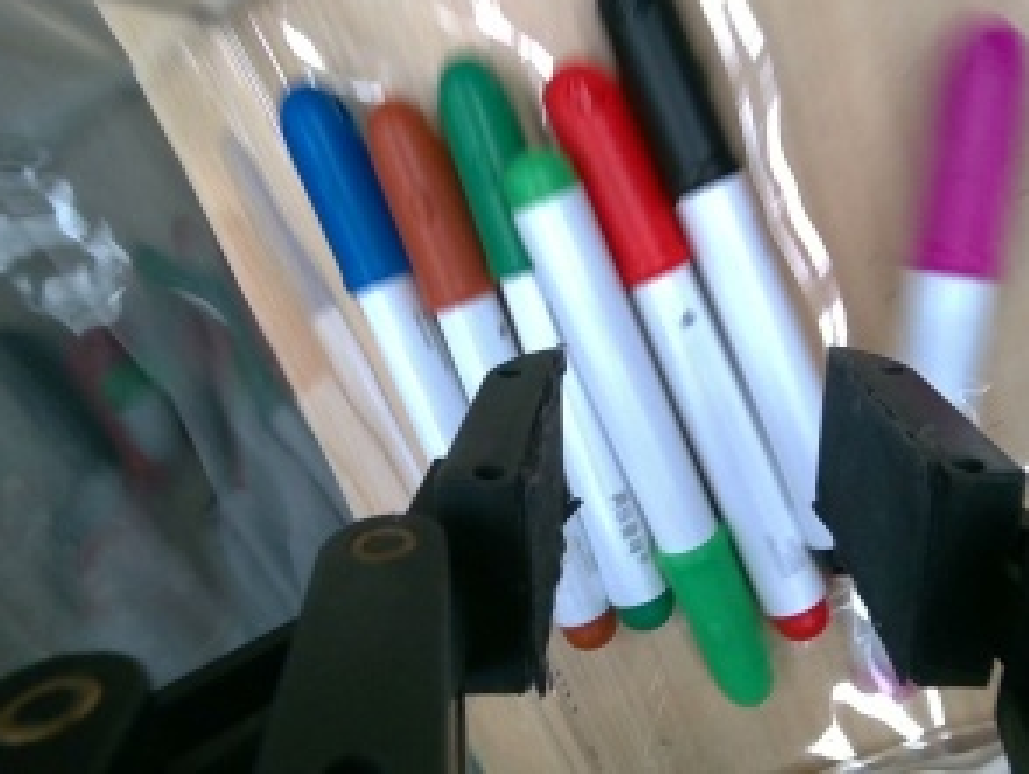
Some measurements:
Find the distance between the green-capped at (477,117) and the camera. Give it in cm. Round it.
about 16 cm
How much length does the magenta cap have (cm)? Round it.
about 5 cm
